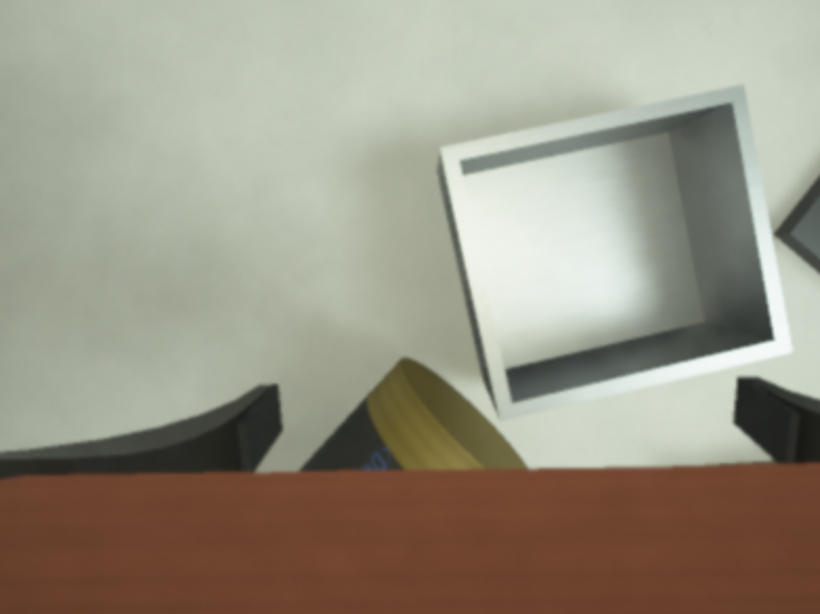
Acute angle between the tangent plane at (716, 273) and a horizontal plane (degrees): 90 degrees
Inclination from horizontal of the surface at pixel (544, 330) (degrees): 0 degrees
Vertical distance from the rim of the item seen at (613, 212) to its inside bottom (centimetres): 3.8 cm
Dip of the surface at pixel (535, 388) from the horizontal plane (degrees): 89 degrees
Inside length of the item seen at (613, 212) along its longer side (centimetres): 8.3 cm
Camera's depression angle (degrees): 83 degrees
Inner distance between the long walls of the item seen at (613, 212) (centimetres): 7.4 cm
